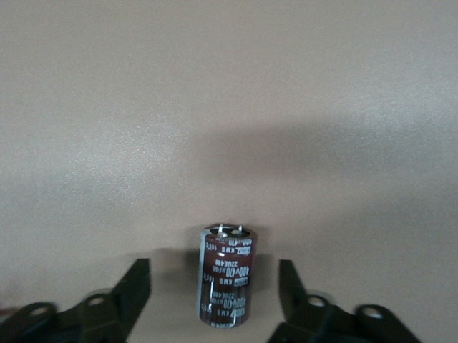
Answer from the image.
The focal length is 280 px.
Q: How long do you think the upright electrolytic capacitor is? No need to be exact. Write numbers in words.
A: two inches
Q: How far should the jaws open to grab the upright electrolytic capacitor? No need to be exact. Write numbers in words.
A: one inch
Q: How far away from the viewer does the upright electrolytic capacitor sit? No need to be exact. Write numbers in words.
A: five inches
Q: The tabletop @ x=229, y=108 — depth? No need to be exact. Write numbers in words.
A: six inches
